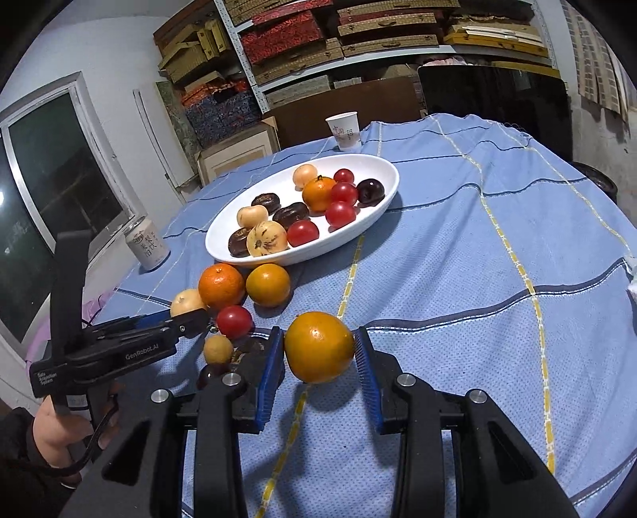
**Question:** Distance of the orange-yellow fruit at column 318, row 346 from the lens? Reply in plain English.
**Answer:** The camera is 11 cm from the orange-yellow fruit at column 318, row 346.

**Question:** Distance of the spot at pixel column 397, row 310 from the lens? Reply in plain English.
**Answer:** The camera is 16 cm from the spot at pixel column 397, row 310.

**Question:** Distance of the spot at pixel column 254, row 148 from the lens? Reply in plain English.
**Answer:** The camera is 133 cm from the spot at pixel column 254, row 148.

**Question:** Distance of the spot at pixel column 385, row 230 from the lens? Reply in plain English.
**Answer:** The camera is 25 cm from the spot at pixel column 385, row 230.

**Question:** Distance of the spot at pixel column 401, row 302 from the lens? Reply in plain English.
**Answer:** The camera is 17 cm from the spot at pixel column 401, row 302.

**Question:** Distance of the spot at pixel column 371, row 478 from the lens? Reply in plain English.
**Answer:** The camera is 9 cm from the spot at pixel column 371, row 478.

